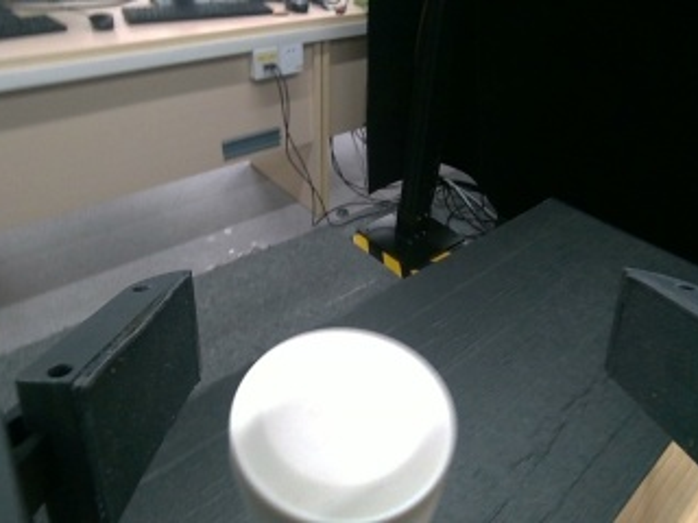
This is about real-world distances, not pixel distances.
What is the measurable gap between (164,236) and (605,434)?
1.767 m

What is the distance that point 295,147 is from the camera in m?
1.819

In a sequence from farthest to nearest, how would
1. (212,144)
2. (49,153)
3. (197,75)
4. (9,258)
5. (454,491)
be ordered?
(9,258)
(212,144)
(197,75)
(49,153)
(454,491)

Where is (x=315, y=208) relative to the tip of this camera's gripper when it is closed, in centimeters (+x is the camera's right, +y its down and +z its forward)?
(-15.3, -23.4, 189.8)

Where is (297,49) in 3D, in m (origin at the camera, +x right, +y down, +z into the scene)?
(-0.168, -0.698, 1.551)

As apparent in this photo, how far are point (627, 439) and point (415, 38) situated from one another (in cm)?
129.4

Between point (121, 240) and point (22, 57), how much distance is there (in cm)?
86.9

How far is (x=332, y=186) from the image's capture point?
7.165 feet

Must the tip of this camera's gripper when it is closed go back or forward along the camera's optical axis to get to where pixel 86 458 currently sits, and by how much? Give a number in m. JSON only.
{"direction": "back", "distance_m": 0.050}

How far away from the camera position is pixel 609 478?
528 millimetres

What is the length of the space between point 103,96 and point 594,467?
1.424 meters

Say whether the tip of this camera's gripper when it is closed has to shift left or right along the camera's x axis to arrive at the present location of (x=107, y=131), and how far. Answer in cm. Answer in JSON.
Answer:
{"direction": "left", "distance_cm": 70.9}

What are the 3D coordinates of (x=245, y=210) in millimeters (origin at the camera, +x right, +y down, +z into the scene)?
(-462, -229, 2120)

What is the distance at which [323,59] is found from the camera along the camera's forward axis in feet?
5.448

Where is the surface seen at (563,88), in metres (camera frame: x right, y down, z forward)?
(0.519, -0.420, 1.138)

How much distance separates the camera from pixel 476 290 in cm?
77.7

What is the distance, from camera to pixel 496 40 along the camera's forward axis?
4.253 feet

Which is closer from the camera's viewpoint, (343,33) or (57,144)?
(57,144)

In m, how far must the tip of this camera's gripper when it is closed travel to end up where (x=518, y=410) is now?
0.557

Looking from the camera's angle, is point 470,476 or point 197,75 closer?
point 470,476

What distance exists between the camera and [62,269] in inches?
69.16

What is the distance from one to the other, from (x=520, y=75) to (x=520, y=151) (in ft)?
0.666

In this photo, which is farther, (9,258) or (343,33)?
(9,258)

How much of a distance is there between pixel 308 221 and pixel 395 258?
51.0 cm

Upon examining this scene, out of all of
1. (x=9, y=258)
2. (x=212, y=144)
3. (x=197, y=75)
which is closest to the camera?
(x=197, y=75)

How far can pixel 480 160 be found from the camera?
148.7 cm

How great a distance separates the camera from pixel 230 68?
149.3 cm
